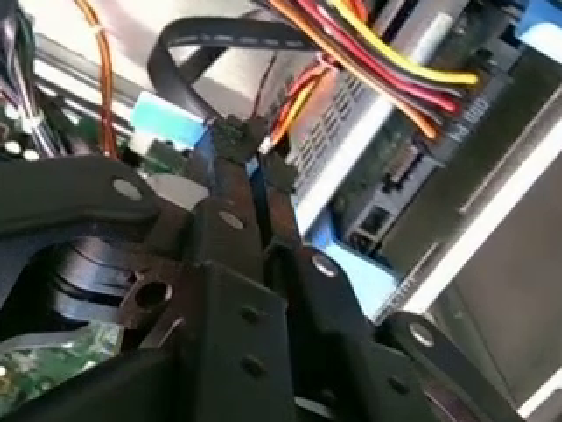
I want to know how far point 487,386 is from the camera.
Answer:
4.6 inches
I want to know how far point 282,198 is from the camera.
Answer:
5.7 inches
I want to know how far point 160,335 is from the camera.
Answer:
3.8 inches
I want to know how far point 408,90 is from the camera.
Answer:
6.6 inches
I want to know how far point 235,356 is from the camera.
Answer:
3.2 inches
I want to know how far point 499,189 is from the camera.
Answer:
7.2 inches
